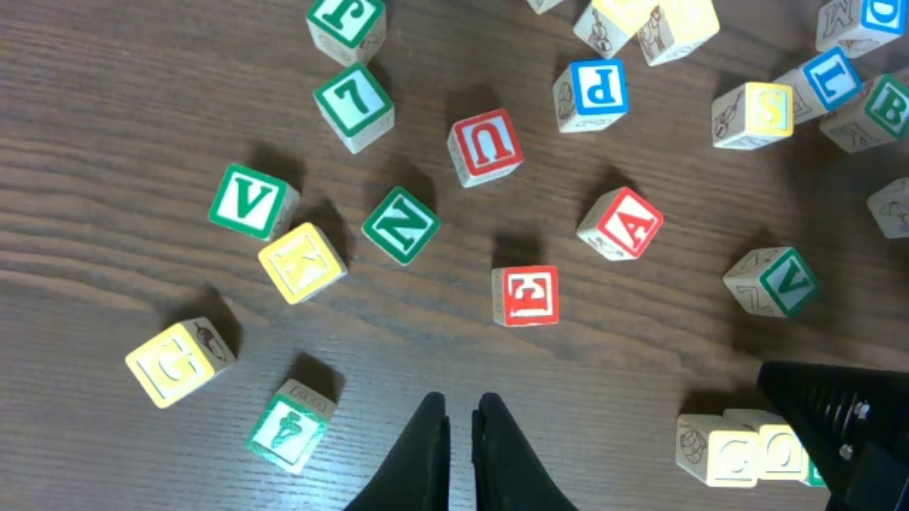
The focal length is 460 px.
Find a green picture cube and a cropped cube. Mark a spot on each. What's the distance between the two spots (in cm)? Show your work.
Green picture cube: at (402, 224), depth ≈ 23.0 cm
Cropped cube: at (291, 427), depth ≈ 22.0 cm
Difference across the image ≈ 11.1 cm
Depth difference = 23.0 - 22.0 = 1.0 cm
Total distance = sqrt(difference across the image^2 + depth difference^2) = sqrt(11.1^2 + 1.0^2) = 11.1 cm
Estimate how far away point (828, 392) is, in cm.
22.1
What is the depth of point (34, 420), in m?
0.23
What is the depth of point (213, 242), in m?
0.25
